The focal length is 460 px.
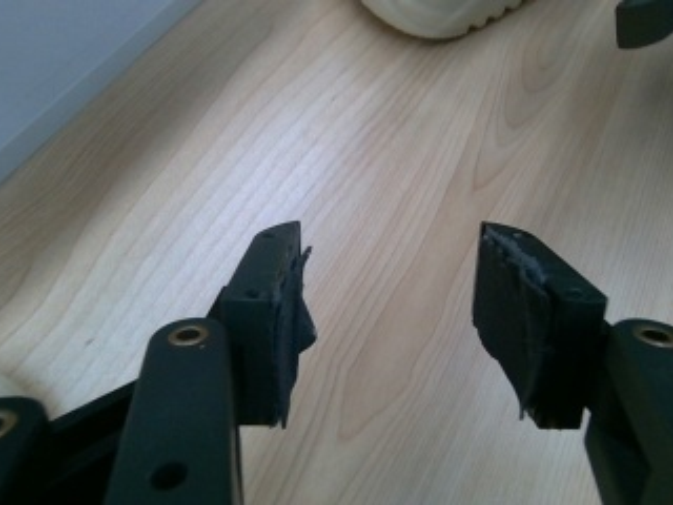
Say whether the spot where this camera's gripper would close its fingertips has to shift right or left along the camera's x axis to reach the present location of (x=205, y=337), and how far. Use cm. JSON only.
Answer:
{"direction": "left", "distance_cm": 3.3}

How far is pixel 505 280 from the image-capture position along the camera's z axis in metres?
0.09

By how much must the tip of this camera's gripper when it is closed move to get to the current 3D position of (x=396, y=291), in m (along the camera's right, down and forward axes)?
(0.013, 0.014, 0.079)

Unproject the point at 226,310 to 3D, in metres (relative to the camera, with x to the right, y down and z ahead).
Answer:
(-0.018, 0.010, 0.077)

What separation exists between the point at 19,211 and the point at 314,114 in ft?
0.42

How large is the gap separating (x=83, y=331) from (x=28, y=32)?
135 millimetres

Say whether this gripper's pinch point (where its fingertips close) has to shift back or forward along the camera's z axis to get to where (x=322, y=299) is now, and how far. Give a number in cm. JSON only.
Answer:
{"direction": "forward", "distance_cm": 7.2}

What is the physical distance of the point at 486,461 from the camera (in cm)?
17.1

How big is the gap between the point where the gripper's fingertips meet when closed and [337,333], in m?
0.07

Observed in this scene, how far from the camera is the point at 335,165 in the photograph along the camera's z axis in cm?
20.7

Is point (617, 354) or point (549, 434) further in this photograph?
point (549, 434)

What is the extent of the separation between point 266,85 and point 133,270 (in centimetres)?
10.5

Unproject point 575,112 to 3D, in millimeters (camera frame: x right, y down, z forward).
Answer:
(132, -77, 248)

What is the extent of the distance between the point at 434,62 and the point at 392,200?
0.296 ft

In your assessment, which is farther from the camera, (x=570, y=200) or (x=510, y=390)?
(x=570, y=200)

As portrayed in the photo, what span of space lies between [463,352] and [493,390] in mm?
19

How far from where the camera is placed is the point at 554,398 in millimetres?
79

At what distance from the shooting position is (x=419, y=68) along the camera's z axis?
0.24m

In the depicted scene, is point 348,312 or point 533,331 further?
point 348,312

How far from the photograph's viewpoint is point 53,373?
0.16 metres

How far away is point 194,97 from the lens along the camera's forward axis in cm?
20.7

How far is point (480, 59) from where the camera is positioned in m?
0.25

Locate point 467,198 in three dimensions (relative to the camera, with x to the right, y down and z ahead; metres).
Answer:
(0.062, -0.025, 0.214)

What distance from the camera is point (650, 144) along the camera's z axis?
0.25m

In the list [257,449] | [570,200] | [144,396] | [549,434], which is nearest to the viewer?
[144,396]

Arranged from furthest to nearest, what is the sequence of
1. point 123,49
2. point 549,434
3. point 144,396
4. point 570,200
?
point 570,200 > point 123,49 > point 549,434 > point 144,396
